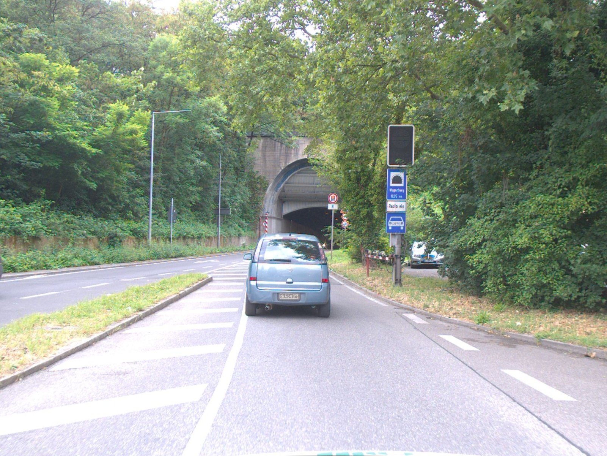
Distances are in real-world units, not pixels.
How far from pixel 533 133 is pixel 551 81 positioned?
115 centimetres

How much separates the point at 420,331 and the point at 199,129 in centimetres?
3323

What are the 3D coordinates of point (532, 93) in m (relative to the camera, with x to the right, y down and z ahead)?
(4.79, -2.67, 12.57)

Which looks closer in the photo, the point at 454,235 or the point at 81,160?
the point at 454,235

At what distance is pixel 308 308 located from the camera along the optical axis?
11.8 metres

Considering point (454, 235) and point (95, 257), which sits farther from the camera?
point (95, 257)

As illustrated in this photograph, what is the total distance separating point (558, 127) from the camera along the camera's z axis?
11.8m

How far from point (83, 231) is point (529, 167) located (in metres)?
22.3

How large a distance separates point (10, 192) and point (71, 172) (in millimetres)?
3686

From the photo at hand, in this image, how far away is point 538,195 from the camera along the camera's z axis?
12223 mm

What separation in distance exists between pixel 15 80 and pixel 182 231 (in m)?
18.6

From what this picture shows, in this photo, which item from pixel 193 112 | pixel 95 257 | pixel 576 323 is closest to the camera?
pixel 576 323

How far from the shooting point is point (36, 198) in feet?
101

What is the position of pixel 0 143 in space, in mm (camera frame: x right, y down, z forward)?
(-12844, -3423, 26678)

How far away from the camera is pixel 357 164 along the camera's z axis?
20.5 metres

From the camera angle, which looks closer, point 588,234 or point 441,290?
point 588,234

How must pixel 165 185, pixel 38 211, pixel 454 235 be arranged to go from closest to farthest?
pixel 454 235
pixel 38 211
pixel 165 185

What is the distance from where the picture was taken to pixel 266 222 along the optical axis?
240 feet

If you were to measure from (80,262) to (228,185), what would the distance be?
110 feet

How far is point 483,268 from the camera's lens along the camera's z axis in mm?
14248

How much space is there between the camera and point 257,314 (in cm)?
1152

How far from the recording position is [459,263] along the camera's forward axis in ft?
46.6

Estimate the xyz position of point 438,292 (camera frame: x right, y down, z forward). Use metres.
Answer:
(3.46, 1.55, 15.53)
